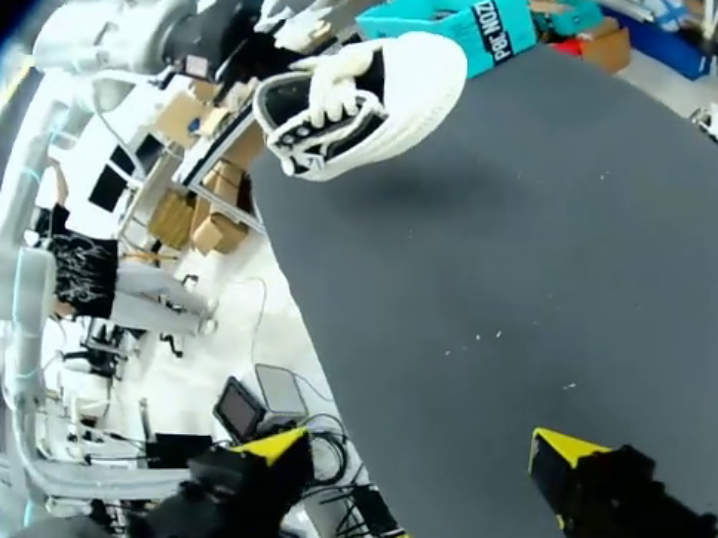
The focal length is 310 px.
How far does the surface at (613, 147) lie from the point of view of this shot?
0.301 metres
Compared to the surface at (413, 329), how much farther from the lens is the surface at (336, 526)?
0.419 metres
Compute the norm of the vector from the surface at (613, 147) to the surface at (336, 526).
1.223 metres
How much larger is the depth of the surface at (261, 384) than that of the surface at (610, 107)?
0.761 metres
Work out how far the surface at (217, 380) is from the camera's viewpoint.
1.764 metres
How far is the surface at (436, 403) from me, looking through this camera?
0.307 metres
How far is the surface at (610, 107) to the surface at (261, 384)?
1.278 metres
